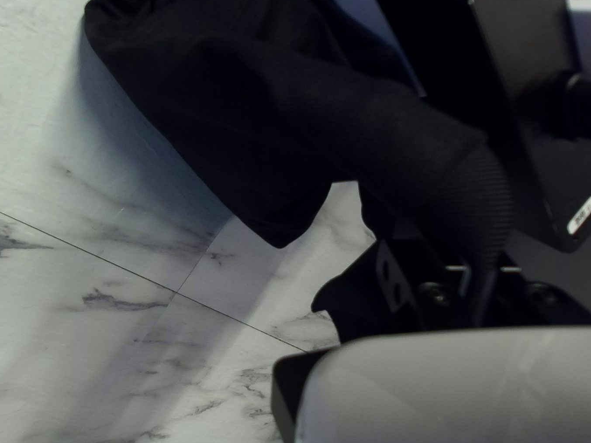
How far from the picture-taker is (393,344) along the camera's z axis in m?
0.080

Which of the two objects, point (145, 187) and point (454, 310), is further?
point (145, 187)

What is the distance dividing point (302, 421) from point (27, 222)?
0.829 ft

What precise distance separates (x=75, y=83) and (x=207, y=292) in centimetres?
19.8

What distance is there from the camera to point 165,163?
1.017 feet

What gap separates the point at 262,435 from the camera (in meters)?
0.528

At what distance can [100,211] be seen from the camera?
0.292 meters

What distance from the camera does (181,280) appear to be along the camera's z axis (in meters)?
0.359

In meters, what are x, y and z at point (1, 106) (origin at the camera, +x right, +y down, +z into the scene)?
(-0.158, -0.062, 0.232)

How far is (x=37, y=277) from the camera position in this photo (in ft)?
0.919

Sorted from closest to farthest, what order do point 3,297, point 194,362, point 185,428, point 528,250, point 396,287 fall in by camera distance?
point 396,287, point 3,297, point 194,362, point 185,428, point 528,250

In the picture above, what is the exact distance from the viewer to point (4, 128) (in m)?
0.237

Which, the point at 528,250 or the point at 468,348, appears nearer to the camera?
the point at 468,348

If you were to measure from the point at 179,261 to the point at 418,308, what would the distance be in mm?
268

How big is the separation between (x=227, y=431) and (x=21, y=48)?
410 mm

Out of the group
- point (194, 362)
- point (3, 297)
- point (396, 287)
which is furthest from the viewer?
point (194, 362)

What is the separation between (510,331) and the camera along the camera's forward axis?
0.281 feet

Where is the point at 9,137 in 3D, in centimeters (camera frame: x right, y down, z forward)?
(-15.8, -4.7, 24.0)

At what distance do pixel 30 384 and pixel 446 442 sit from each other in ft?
1.083

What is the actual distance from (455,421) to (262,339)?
0.403m

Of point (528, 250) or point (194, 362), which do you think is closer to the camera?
point (194, 362)

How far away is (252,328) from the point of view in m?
0.439

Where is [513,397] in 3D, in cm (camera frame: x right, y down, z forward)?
(3.2, 2.6, 7.2)
